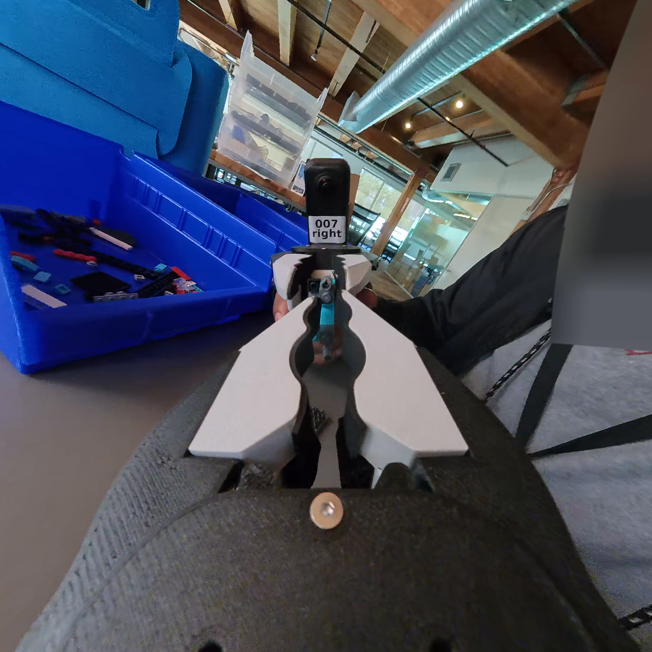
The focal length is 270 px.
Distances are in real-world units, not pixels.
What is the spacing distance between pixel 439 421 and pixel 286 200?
1.627m

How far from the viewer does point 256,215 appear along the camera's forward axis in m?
0.557

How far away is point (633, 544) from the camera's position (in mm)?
195

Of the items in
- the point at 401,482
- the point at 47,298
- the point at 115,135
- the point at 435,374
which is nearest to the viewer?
the point at 401,482

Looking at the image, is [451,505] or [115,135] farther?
[115,135]

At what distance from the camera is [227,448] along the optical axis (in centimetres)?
6.5

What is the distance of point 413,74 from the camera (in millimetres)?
2905

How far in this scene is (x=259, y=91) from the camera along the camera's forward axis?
1.383 m

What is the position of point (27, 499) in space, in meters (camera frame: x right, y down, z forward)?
(-0.133, 0.077, 0.122)

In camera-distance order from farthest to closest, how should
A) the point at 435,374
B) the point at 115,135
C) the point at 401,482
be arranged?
the point at 115,135
the point at 435,374
the point at 401,482

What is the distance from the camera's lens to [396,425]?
2.74 inches

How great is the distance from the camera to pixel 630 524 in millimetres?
198

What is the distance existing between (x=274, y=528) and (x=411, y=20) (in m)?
4.204

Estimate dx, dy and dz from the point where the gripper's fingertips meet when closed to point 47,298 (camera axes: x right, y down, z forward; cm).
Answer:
(-21.2, -0.5, 5.6)

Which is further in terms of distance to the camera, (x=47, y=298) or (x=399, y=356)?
(x=47, y=298)

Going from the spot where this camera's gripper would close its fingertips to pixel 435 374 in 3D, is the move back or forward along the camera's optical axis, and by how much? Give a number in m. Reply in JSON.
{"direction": "back", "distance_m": 0.067}

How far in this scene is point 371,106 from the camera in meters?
4.239

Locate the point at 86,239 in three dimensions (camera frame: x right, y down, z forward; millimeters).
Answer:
(-276, -100, 315)

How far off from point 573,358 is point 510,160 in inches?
221.06

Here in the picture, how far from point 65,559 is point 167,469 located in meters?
0.110

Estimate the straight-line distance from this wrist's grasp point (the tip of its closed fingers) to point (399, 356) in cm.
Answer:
7.0

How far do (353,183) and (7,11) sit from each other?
5.159 feet

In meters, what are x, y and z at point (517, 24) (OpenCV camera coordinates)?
(1.284, -2.019, 1.832)

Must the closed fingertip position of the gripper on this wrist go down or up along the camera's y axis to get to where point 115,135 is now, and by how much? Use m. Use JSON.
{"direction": "up", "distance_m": 0.270}

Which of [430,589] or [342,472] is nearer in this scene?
[430,589]

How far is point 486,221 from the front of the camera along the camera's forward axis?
14.991 ft

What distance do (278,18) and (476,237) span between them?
4.861 metres
